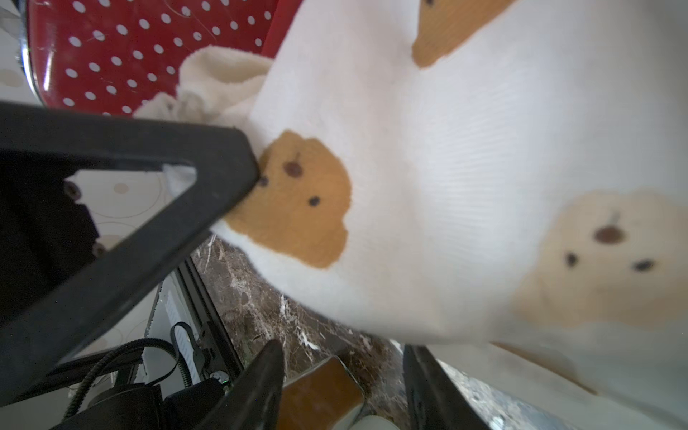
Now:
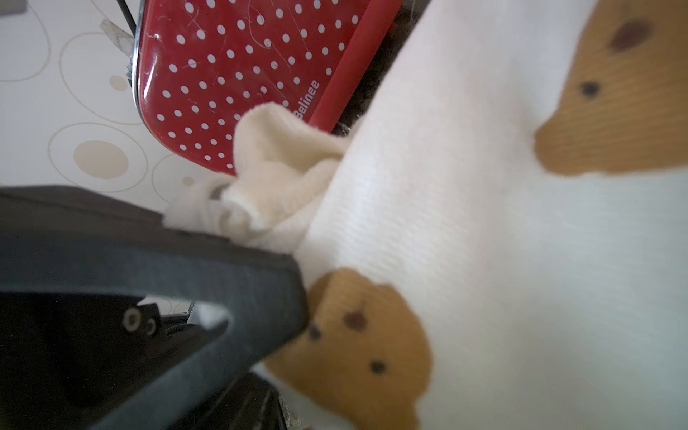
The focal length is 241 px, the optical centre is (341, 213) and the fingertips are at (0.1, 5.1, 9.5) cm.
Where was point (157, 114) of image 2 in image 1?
[63, 98]
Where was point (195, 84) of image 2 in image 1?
[107, 61]
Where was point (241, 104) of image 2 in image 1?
[166, 80]
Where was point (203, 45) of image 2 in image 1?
[109, 14]
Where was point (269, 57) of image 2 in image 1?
[190, 28]
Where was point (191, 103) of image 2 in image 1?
[106, 83]
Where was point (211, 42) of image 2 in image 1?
[117, 10]
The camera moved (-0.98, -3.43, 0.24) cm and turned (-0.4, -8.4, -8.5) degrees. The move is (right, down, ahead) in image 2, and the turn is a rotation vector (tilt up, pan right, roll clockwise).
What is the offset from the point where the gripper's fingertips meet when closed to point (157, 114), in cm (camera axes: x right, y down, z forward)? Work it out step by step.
Match in image 1: (63, 98)
Lens distortion: small
Without the rotation = (63, 98) rotated by (0.4, 8.4, 8.5) degrees = (149, 79)
Parallax in y = 79 − 114 = -35 px
Pixels from centre = 79 − 213 = -134 px
Depth = (focal length × move down − pixels from centre × move ahead) ÷ parallax = (241 × (-3.43) − (-134) × 0.24) ÷ (-35) = (-826.63 − (-32.16)) ÷ (-35) = -794.47 ÷ (-35) = 22.7 cm
Right of the camera ≈ -17.4 cm
Down from the camera ≈ -8.7 cm
Offset = (right, down, depth) − fingertips = (-17.4, -8.7, 22.7) − (0.1, 5.1, 9.5) = (-17.5, -13.8, 13.2) cm
Between the fingers? no
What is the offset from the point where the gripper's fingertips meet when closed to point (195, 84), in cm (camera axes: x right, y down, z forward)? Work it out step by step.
Match in image 1: (107, 61)
Lens distortion: small
Without the rotation = (107, 61) rotated by (0.4, 8.4, 8.5) degrees = (188, 49)
Parallax in y = 49 − 84 = -35 px
Pixels from centre = 49 − 213 = -164 px
Depth = (focal length × move down − pixels from centre × move ahead) ÷ parallax = (241 × (-3.43) − (-164) × 0.24) ÷ (-35) = (-826.63 − (-39.36)) ÷ (-35) = -787.27 ÷ (-35) = 22.5 cm
Right of the camera ≈ -13.6 cm
Down from the camera ≈ -11.3 cm
Offset = (right, down, depth) − fingertips = (-13.6, -11.3, 22.5) − (0.1, 5.1, 9.5) = (-13.7, -16.4, 13.0) cm
Between the fingers? no
